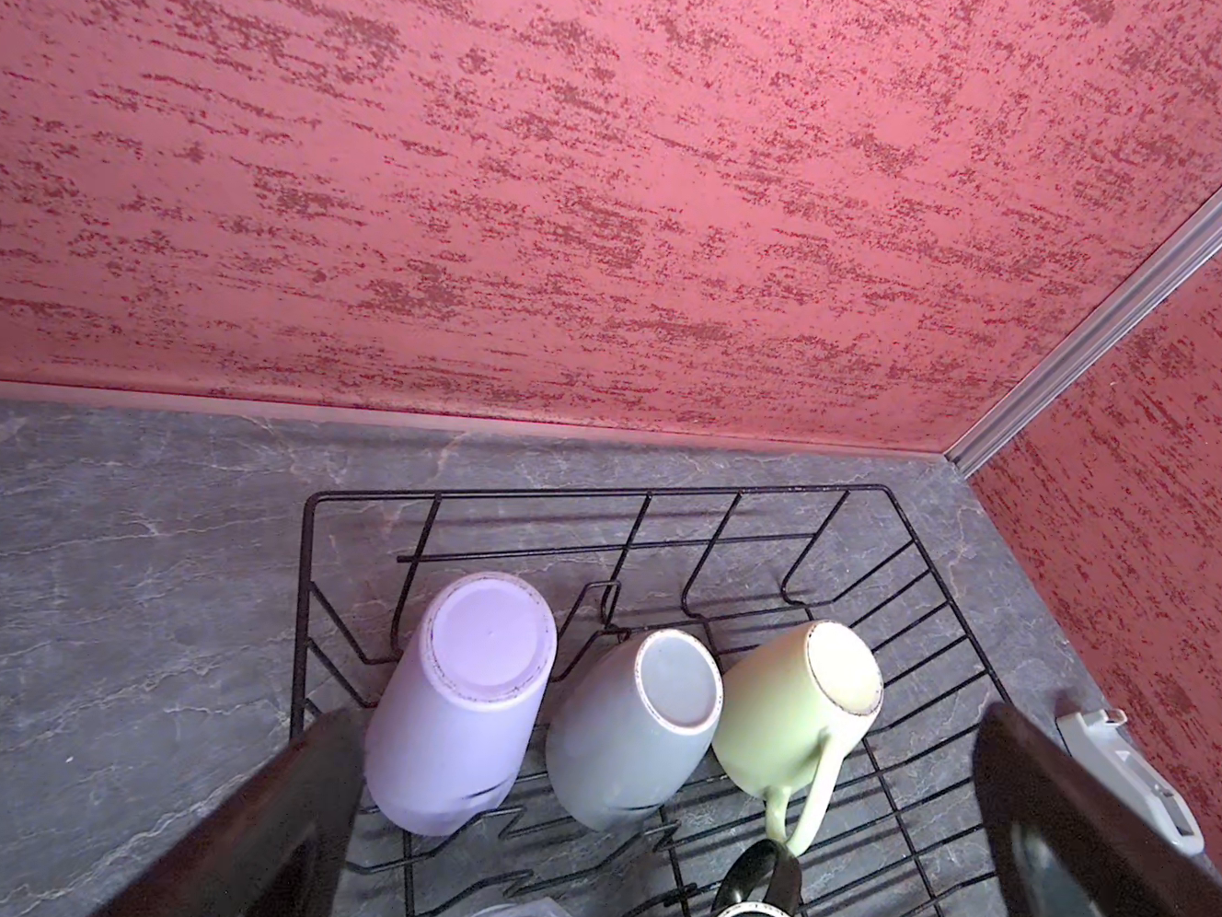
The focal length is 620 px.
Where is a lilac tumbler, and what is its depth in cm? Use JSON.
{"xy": [448, 730], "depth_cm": 26.2}
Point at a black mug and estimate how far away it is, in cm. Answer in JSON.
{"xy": [774, 864], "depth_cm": 32.5}
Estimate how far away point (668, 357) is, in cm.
58.7
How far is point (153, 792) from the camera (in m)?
0.309
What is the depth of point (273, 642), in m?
0.375
